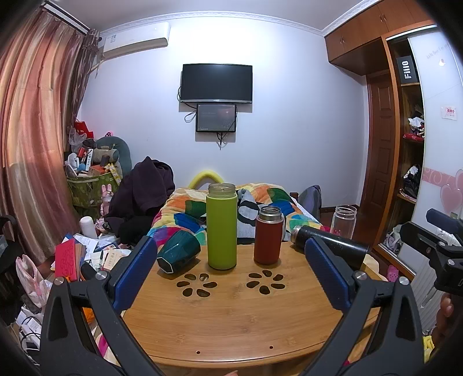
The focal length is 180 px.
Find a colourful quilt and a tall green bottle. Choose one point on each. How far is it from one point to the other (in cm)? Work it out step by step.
Colourful quilt: pixel (184, 209), depth ≈ 89.2 cm
Tall green bottle: pixel (220, 199), depth ≈ 33.4 cm
Difference across the image ≈ 24.5 cm
Depth difference = 89.2 − 33.4 = 55.8 cm
Total distance = √(difference across the image² + depth difference²) = √(24.5² + 55.8²) = 60.9 cm
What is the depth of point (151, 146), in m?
1.771
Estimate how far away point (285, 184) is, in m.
2.054
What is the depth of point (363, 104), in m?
1.877
